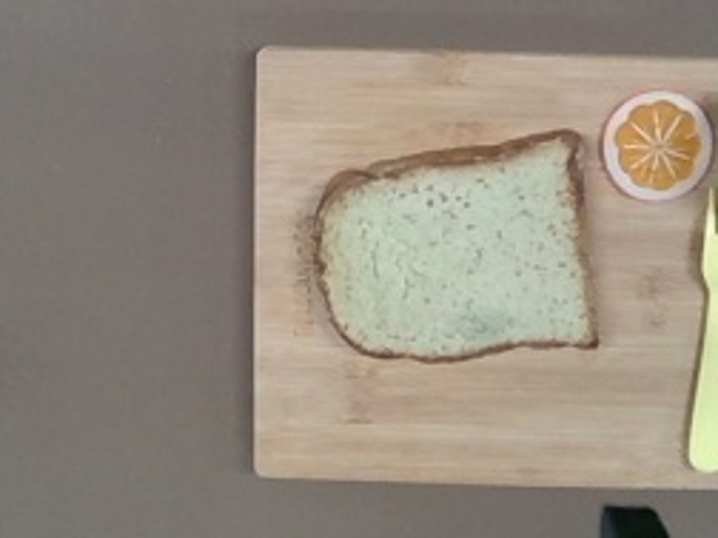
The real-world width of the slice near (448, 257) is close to 13.9 cm.
